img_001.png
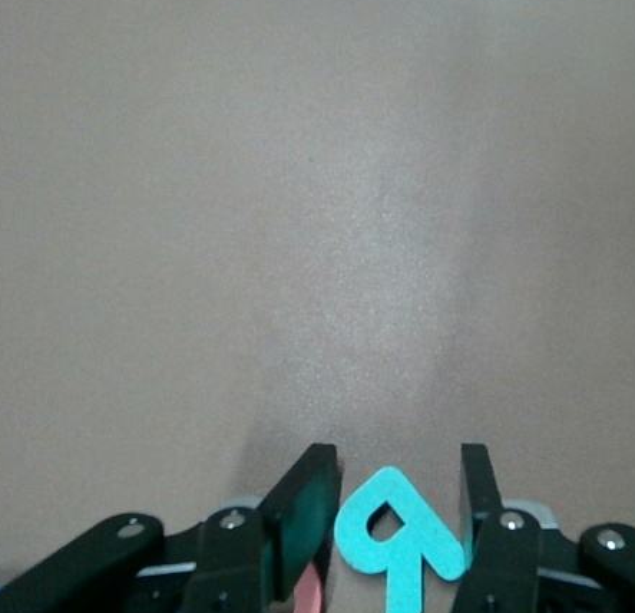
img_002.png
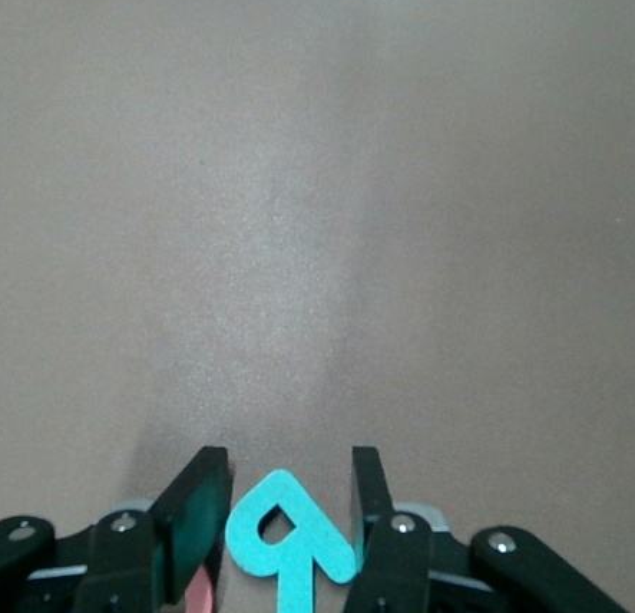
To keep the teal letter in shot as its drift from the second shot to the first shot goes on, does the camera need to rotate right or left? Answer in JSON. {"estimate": "right"}
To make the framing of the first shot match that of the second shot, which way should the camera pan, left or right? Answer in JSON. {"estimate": "right"}
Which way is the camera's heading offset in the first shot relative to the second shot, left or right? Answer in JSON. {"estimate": "left"}
